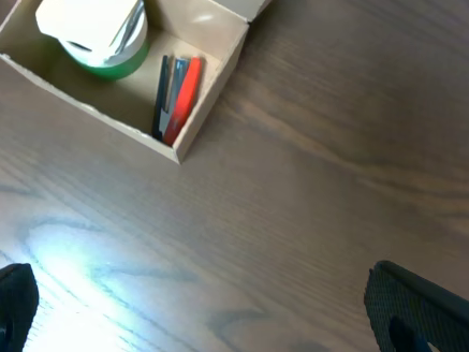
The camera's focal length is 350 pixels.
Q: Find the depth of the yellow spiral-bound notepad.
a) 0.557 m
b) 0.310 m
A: b
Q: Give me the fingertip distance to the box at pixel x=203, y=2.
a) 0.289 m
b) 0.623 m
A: a
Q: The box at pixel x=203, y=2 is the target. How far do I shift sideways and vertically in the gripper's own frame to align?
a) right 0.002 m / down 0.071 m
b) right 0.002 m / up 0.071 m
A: b
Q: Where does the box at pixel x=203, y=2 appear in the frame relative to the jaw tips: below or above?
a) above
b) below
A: a
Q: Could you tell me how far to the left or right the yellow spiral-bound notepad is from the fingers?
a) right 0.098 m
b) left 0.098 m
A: b
